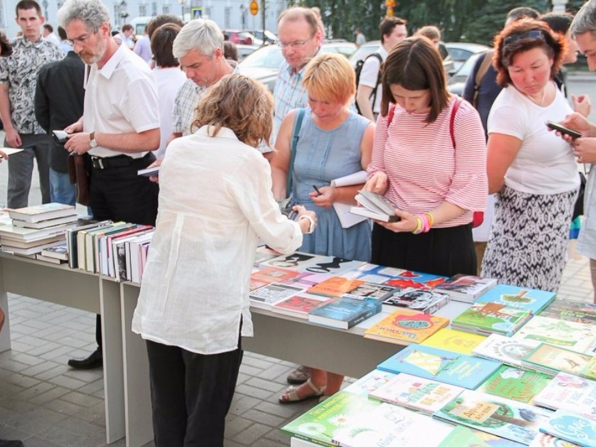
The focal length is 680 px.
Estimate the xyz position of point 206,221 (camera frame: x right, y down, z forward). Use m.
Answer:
(-0.30, -0.01, 2.19)

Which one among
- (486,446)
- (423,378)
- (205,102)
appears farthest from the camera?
(205,102)

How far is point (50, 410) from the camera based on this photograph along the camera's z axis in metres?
3.49

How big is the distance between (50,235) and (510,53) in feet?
7.37

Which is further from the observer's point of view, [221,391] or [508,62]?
[508,62]

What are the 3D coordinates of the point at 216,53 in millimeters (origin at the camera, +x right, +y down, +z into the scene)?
(-446, -930, 3718)

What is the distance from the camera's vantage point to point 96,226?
10.5ft

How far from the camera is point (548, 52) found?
285 centimetres

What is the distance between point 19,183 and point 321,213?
12.0 ft

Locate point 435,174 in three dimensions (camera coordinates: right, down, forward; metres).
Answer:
(0.56, -0.20, 2.78)

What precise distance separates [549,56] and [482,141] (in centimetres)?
52

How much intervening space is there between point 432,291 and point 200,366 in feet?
3.01

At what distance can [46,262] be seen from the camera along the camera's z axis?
3224 mm

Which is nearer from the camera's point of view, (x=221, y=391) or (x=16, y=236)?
(x=221, y=391)

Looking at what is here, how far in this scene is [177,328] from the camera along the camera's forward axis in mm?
2240

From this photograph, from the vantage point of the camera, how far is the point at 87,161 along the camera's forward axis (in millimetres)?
3789

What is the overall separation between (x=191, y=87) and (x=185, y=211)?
6.47ft

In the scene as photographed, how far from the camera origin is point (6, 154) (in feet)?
10.3

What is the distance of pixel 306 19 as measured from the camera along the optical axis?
12.8 ft

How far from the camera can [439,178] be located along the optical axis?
278 centimetres

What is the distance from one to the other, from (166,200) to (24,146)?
13.3 feet

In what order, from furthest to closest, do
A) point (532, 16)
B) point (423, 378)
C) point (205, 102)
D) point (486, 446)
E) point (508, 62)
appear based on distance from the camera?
point (532, 16)
point (508, 62)
point (205, 102)
point (423, 378)
point (486, 446)

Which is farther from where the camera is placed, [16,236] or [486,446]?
[16,236]
